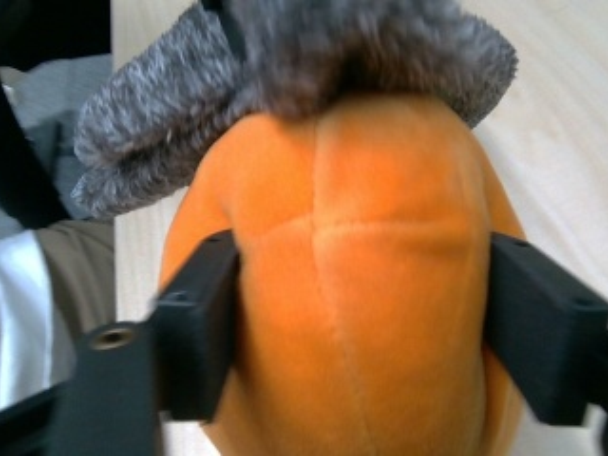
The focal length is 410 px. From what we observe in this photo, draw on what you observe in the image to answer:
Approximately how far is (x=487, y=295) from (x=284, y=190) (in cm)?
4.8

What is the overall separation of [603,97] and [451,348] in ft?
0.815

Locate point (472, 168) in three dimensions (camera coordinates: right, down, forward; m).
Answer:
(0.036, -0.013, 0.086)

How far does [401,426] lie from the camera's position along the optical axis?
7.0cm

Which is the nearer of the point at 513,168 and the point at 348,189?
the point at 348,189

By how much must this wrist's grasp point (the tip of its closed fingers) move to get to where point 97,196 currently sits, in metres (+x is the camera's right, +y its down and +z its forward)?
(-0.077, -0.016, 0.019)

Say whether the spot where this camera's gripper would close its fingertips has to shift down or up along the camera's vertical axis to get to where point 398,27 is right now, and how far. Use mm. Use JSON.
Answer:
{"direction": "up", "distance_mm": 52}

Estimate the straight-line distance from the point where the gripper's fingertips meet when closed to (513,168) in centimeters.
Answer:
15.7

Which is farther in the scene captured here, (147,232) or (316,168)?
(147,232)

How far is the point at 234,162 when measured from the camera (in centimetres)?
8.8

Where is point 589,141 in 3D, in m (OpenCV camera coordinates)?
(0.162, -0.049, 0.225)

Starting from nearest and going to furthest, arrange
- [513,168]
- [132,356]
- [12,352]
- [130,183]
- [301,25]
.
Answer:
[132,356], [301,25], [130,183], [513,168], [12,352]

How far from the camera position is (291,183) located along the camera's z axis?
0.078 m

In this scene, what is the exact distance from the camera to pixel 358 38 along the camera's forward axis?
92mm

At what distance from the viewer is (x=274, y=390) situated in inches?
2.95

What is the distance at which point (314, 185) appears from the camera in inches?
3.00

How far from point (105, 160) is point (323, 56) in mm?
72

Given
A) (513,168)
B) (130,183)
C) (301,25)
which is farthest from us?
(513,168)

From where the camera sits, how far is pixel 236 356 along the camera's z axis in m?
0.081

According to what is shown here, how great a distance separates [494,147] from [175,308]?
22.1 centimetres

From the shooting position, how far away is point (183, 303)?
0.218 feet

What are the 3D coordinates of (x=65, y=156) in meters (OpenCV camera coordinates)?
(-0.720, -0.216, 1.274)

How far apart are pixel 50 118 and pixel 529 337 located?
1.626 m

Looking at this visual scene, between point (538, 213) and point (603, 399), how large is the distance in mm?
164

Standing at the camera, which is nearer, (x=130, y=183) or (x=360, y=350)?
(x=360, y=350)

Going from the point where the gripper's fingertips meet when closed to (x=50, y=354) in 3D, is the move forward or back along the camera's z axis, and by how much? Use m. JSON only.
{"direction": "forward", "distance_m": 0.172}

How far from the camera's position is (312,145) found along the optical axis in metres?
0.079
